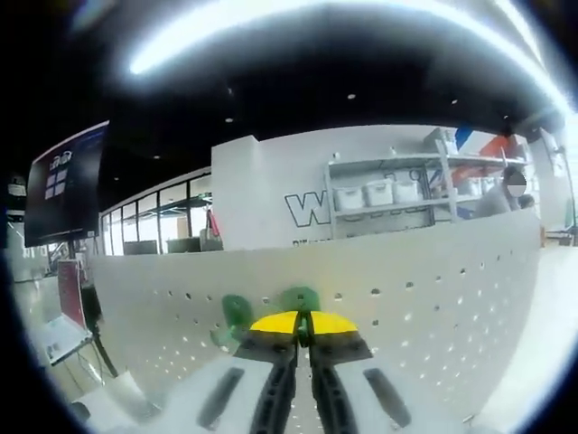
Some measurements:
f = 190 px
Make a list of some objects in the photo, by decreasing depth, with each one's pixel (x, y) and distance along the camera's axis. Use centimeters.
large black monitor: [192, 244], 309.1 cm
metal shelving unit: [421, 162], 202.9 cm
white storage bin: [347, 198], 195.4 cm
white storage bin: [378, 193], 187.3 cm
white storage bin: [404, 191], 183.2 cm

